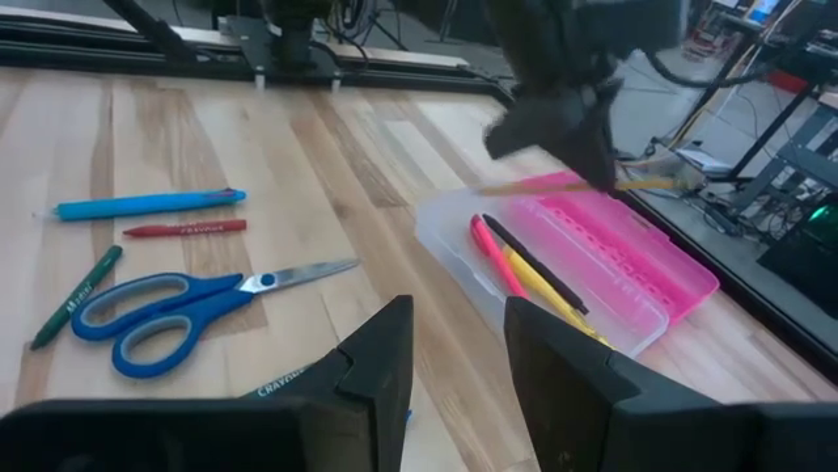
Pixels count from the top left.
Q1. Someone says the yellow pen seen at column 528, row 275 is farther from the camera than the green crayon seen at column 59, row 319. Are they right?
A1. Yes

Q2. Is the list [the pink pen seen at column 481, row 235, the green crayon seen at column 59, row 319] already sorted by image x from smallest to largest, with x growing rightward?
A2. No

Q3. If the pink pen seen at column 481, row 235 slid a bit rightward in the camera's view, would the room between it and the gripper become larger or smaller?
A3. Larger

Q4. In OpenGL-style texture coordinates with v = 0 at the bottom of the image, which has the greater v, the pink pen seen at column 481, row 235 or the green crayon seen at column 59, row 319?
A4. The pink pen

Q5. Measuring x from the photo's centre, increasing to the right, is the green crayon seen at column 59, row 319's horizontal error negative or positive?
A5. Negative

